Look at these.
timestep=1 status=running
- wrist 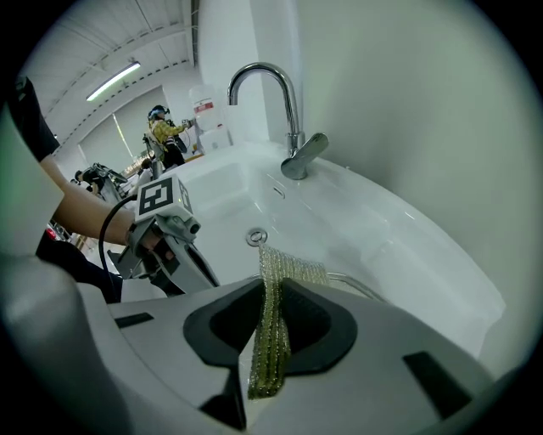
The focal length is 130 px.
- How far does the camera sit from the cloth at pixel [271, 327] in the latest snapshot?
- around 9.1 cm
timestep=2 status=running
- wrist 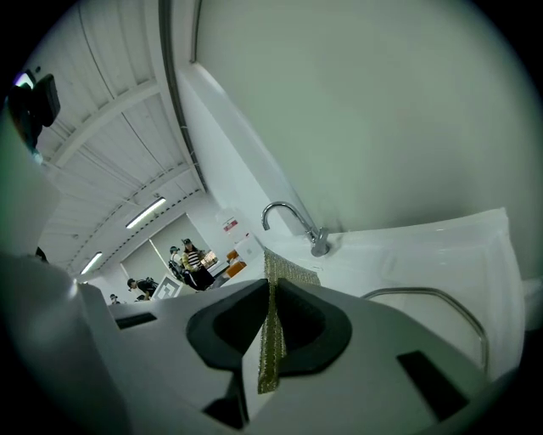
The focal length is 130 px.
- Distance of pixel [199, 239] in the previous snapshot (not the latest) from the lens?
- around 40.6 cm
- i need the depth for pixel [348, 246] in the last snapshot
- around 38.4 cm
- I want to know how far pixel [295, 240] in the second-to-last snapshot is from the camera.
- around 31.5 cm
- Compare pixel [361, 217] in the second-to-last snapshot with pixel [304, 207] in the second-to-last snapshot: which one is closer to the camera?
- pixel [361, 217] in the second-to-last snapshot
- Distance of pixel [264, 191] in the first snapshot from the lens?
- around 39.5 cm
